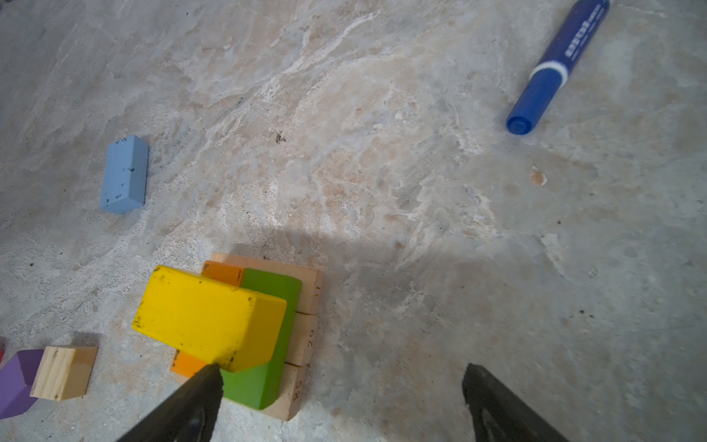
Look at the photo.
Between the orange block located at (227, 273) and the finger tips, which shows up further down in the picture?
the finger tips
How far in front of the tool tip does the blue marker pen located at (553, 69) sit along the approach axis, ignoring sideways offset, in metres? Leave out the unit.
0.103
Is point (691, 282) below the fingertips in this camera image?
no
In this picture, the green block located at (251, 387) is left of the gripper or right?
left
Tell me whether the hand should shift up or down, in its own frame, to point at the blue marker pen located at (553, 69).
up
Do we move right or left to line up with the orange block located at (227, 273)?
left
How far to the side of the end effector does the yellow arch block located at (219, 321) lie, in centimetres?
left 4.7
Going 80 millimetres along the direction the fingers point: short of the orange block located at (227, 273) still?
no
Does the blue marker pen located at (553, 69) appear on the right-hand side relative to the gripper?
yes
